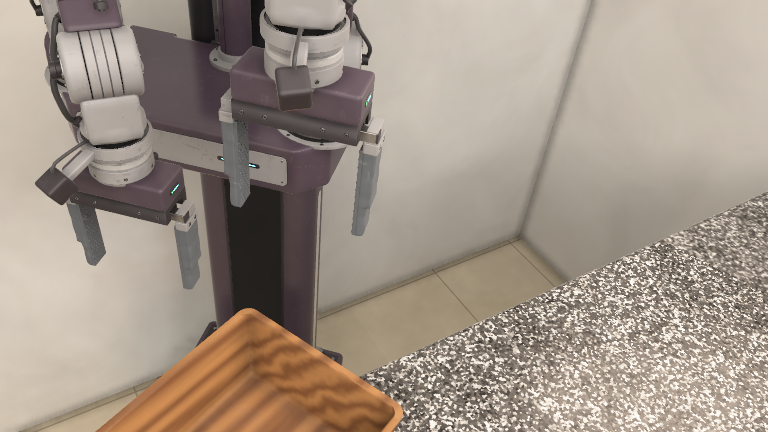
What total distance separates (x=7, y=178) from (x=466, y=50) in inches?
46.22

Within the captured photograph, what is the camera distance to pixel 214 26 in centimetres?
113.4

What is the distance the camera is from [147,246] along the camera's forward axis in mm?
1667

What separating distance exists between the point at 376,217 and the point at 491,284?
22.90 inches

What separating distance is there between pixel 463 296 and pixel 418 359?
4.474 ft

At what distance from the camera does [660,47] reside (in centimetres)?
183.9

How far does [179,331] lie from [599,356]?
1281mm

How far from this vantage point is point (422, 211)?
2.192 metres

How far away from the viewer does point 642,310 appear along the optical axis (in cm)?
113.2

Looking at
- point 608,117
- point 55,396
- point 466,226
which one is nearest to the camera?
point 55,396

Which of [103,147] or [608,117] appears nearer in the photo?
[103,147]

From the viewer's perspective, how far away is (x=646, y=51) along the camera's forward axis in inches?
74.05

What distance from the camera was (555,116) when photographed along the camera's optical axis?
7.429 ft

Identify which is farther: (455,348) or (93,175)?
(455,348)

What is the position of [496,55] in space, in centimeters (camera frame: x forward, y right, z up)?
(192.1, 32.5, 46.4)

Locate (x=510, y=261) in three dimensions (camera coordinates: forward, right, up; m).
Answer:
(2.511, 0.478, -0.172)

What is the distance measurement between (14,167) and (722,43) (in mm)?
1678

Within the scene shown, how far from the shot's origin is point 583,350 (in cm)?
105.5

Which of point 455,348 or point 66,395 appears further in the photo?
point 66,395

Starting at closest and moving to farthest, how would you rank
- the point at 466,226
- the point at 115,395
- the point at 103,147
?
the point at 103,147, the point at 115,395, the point at 466,226

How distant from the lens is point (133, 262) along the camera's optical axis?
5.492ft

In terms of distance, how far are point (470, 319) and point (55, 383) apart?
1281 mm

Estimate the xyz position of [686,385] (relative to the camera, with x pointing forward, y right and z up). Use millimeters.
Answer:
(1022, 465, -261)
